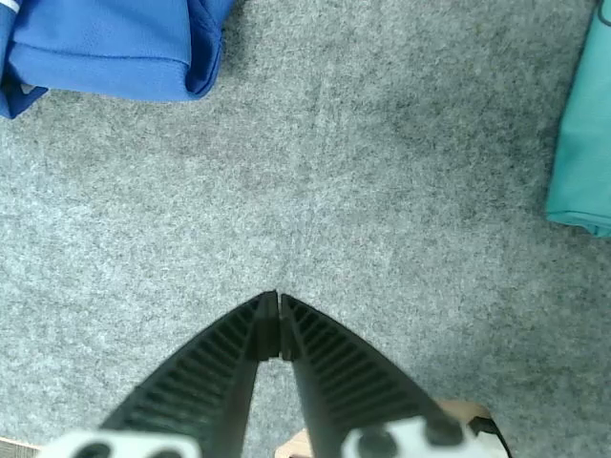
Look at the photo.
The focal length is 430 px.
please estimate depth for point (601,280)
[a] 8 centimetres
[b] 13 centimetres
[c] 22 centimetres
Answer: c
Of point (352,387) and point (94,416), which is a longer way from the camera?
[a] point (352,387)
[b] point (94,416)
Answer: b
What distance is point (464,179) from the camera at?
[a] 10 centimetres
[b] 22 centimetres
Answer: b
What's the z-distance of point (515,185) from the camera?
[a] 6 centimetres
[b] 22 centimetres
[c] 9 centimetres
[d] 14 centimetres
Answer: b
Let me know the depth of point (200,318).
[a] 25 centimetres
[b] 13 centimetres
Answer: a
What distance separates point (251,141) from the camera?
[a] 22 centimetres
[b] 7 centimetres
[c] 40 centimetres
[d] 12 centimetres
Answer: a
